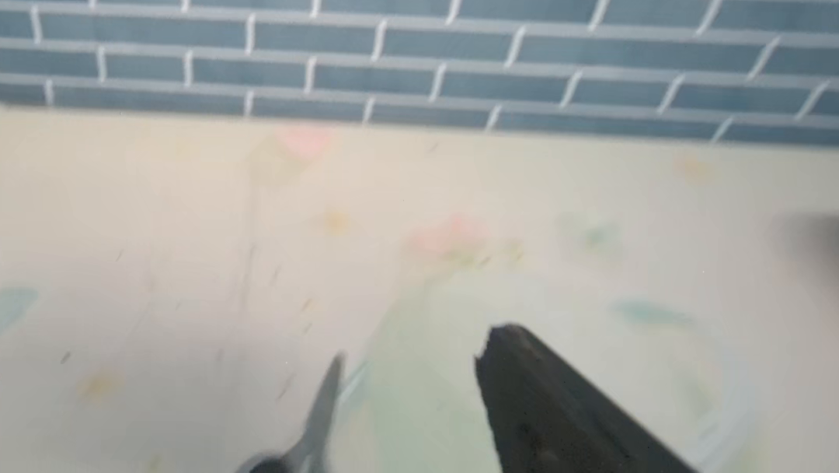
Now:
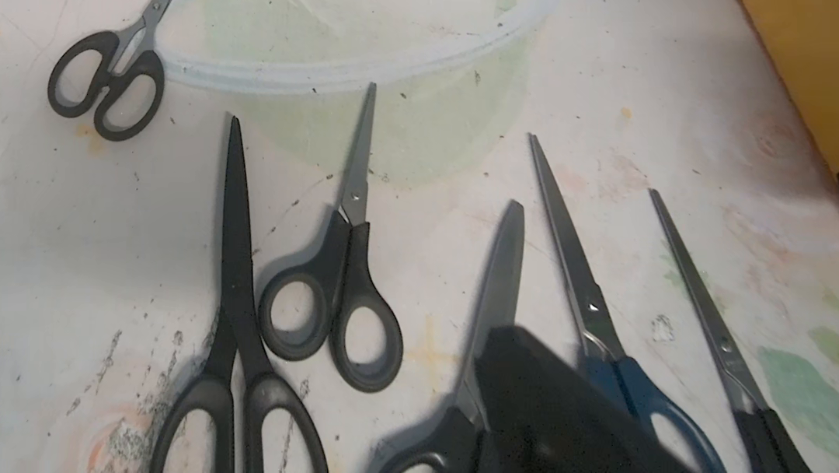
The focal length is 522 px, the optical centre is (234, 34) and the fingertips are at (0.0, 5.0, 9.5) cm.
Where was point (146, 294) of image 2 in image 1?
out of view
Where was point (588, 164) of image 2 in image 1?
out of view
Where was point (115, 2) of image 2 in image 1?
[276, 413]
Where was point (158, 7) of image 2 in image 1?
[321, 419]
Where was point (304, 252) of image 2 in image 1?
out of view
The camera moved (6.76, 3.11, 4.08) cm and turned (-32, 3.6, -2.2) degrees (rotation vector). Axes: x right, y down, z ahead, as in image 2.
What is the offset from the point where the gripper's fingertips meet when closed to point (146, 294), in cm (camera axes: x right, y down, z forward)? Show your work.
Match in image 1: out of view, so can't triangulate
Depth ≈ 23.4 cm
Right of the camera ≈ -3.9 cm
Down from the camera ≈ 10.8 cm
Offset = (right, down, depth) - fingertips = (-3.9, 10.8, 23.4) - (0.0, 5.0, 9.5) = (-3.9, 5.8, 13.9) cm
Between the fingers? no
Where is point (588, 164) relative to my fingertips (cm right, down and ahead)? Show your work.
Match in image 1: out of view, so can't triangulate
Depth ≈ 28.0 cm
Right of the camera ≈ 19.1 cm
Down from the camera ≈ 6.5 cm
Offset = (right, down, depth) - fingertips = (19.1, 6.5, 28.0) - (0.0, 5.0, 9.5) = (19.1, 1.5, 18.5) cm
Between the fingers? no
